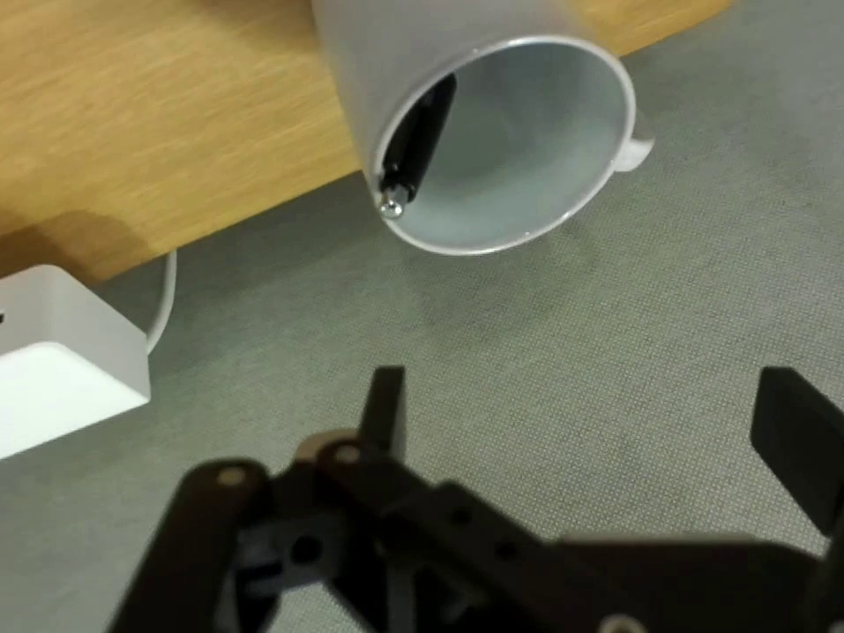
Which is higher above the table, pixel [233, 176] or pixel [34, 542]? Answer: Pixel [34, 542]
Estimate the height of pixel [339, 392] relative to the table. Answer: 7.7 cm
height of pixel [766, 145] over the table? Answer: 2.7 cm
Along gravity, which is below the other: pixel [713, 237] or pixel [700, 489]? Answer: Pixel [713, 237]
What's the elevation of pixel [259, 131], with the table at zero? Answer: 0.0 cm
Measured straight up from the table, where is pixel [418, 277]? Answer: 2.0 cm
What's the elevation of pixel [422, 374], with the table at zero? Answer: 8.8 cm
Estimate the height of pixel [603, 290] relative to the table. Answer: 8.0 cm
